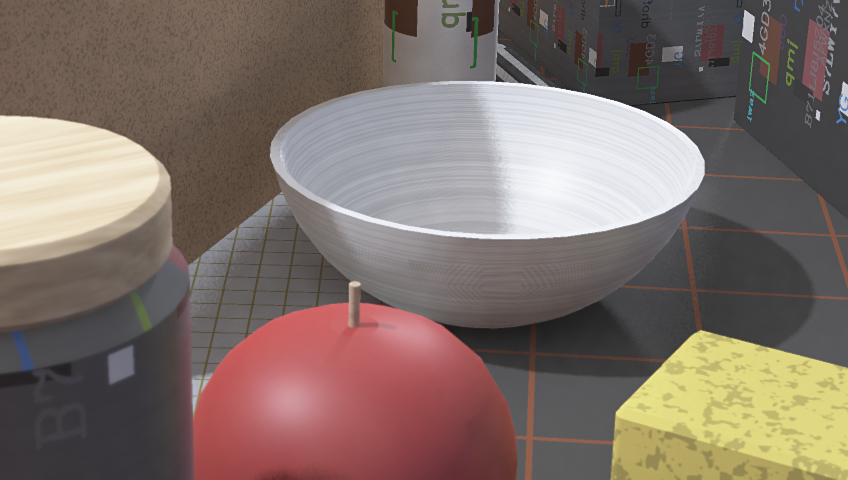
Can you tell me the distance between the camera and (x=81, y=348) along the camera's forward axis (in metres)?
0.319

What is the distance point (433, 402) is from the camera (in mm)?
412

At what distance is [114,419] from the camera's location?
0.328 metres

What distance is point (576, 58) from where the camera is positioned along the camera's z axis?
786 mm

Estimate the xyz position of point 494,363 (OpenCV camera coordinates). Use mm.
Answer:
(21, 37, 568)

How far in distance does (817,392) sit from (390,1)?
0.868 ft

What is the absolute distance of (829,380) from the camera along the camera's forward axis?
49.9 centimetres

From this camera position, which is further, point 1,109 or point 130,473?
point 1,109

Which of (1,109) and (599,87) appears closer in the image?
(1,109)

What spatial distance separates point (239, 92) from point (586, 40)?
0.192 m

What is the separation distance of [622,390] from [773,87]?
0.215 m

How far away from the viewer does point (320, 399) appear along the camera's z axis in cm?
40.7

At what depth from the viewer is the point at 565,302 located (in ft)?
1.840

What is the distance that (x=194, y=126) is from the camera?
60.7cm

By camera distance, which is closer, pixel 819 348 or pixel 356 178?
pixel 819 348

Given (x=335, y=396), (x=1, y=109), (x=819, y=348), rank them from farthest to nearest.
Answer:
(x=819, y=348) → (x=1, y=109) → (x=335, y=396)

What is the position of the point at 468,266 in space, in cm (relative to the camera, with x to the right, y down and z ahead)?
(1.3, 0.8, 53.9)

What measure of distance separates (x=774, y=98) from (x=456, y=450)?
356mm

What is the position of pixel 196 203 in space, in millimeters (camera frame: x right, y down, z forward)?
(-74, -12, 618)

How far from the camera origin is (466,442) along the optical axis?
1.355ft

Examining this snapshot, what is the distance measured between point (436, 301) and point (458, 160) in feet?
0.347

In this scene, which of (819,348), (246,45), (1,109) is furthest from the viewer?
(246,45)

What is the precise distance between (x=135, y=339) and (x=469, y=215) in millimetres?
326
